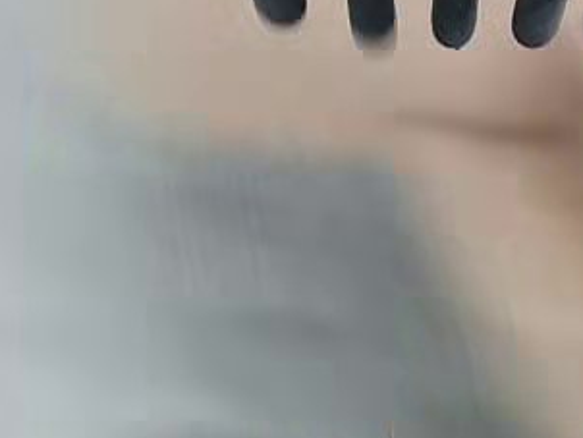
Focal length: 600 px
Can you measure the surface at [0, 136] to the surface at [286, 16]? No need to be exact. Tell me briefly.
The distance separating the surface at [0, 136] and the surface at [286, 16] is roughly 63 cm.
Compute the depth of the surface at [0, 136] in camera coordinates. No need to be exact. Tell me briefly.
The distance from the camera to the surface at [0, 136] is 73 cm.
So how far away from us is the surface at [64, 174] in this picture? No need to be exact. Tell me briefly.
Along the camera's viewing axis, the surface at [64, 174] is 74 cm out.
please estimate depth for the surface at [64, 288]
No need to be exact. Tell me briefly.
The surface at [64, 288] sits 72 cm from the camera.
